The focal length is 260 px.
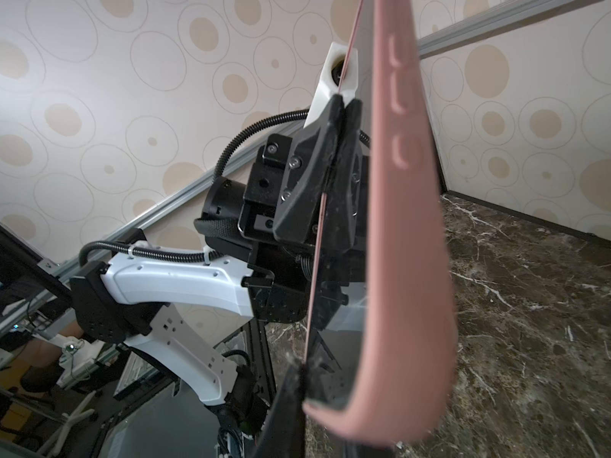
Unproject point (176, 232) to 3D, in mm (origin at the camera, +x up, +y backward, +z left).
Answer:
(-8, -693, 333)

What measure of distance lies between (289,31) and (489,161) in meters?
0.591

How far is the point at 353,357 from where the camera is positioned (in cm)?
6.0

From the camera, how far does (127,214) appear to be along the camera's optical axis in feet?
2.137

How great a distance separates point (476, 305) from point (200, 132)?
0.711 metres

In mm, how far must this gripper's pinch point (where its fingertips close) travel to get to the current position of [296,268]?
183

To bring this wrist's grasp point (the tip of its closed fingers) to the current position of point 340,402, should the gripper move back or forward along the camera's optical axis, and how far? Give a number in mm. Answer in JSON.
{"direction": "back", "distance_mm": 40}

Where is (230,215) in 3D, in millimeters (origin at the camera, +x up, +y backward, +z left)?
(12, -241, 68)

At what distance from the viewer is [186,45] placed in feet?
1.877

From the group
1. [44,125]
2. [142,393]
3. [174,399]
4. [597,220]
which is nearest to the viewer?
[597,220]

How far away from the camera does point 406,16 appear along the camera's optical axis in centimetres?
6.3

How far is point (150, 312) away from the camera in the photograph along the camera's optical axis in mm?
378

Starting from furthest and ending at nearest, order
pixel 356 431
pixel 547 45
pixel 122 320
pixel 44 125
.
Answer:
pixel 44 125
pixel 547 45
pixel 122 320
pixel 356 431

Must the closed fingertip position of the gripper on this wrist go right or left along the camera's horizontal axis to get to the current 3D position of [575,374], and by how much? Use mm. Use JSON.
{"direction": "right", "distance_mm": 390}

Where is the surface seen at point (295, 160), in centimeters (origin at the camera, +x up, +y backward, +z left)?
(4.0, -16.0, 0.5)

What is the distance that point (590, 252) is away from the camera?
45.7cm

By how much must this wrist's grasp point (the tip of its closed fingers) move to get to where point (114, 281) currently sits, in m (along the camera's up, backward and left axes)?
(-0.007, -0.219, 0.228)

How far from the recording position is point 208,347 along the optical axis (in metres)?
0.459

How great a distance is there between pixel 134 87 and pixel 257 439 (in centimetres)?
72.7

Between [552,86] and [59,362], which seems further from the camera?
[59,362]

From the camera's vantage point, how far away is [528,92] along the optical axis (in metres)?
0.474

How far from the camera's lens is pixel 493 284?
512mm

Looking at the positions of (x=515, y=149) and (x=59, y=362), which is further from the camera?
(x=59, y=362)

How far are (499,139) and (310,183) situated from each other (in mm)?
681

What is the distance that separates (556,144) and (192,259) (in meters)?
0.684

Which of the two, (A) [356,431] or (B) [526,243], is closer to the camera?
(A) [356,431]

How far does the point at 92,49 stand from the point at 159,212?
322 mm
